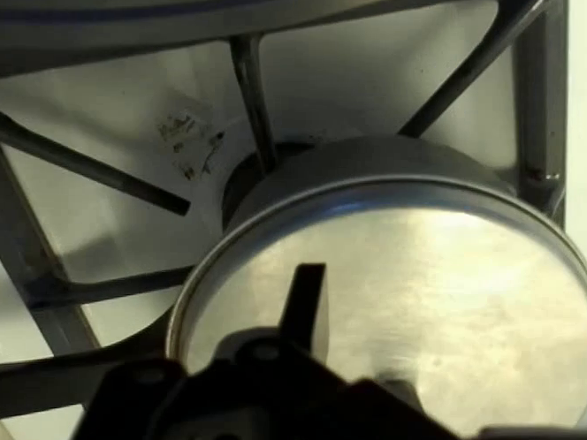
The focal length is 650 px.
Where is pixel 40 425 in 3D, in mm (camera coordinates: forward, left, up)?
(378, 135, -111)

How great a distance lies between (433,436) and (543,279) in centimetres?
13.8

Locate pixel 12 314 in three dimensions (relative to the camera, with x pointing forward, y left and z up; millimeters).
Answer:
(337, 134, -46)

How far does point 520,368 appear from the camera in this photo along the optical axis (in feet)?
0.732

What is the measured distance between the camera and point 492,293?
0.209 metres

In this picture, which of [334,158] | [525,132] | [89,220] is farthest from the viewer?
[89,220]

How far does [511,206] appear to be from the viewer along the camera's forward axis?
20.5 centimetres

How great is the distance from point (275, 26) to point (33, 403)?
0.167 meters

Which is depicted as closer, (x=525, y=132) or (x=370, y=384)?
(x=370, y=384)

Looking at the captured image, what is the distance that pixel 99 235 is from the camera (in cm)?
32.9

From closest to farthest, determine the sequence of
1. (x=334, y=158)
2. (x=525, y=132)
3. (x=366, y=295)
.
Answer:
(x=366, y=295) → (x=334, y=158) → (x=525, y=132)

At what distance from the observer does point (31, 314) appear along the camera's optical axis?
0.331 metres

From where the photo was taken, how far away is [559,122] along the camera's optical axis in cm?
28.2

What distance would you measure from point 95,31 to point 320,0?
63 mm

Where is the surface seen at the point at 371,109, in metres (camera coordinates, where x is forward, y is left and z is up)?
(0.294, -0.036, 0.051)

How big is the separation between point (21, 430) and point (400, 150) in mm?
274

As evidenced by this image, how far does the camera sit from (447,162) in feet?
0.757

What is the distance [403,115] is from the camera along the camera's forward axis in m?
0.294

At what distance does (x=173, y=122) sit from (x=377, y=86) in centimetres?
9.6

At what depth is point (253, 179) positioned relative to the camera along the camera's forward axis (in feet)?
0.969

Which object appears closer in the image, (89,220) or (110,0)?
(110,0)

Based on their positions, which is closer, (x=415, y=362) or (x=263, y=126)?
(x=415, y=362)

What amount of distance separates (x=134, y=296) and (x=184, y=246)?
3.3cm
